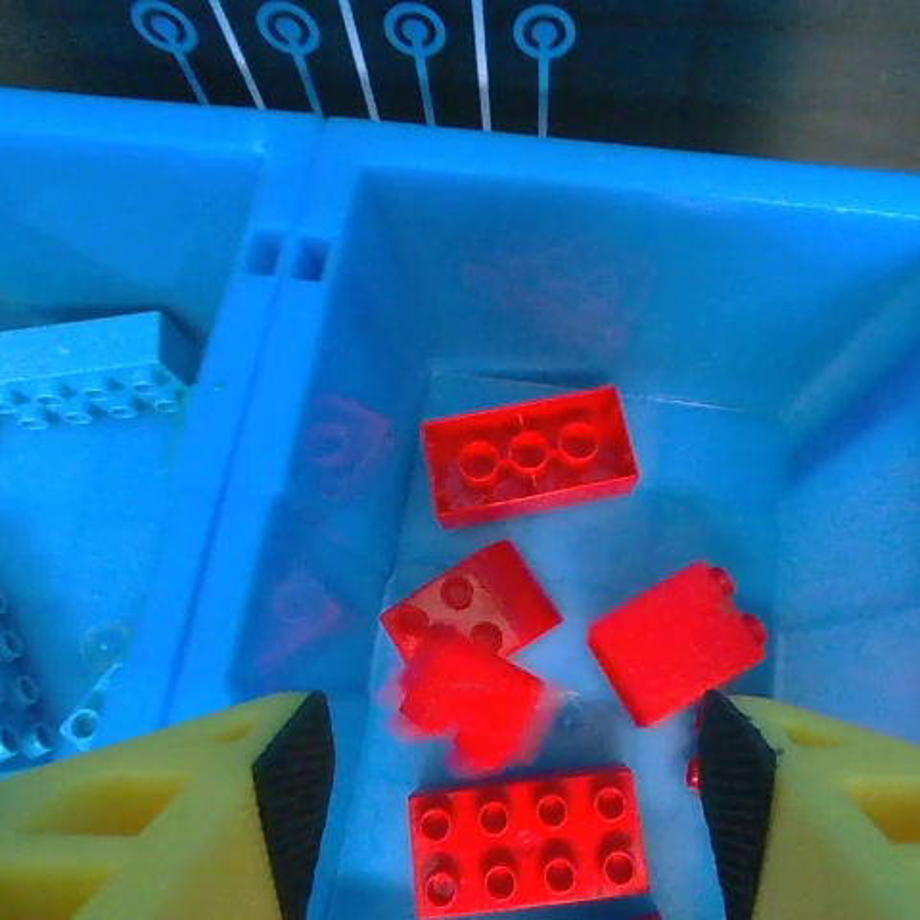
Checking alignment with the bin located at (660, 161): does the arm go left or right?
Right
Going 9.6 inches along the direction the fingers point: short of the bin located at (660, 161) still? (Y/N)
N
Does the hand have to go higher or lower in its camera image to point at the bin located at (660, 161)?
Up
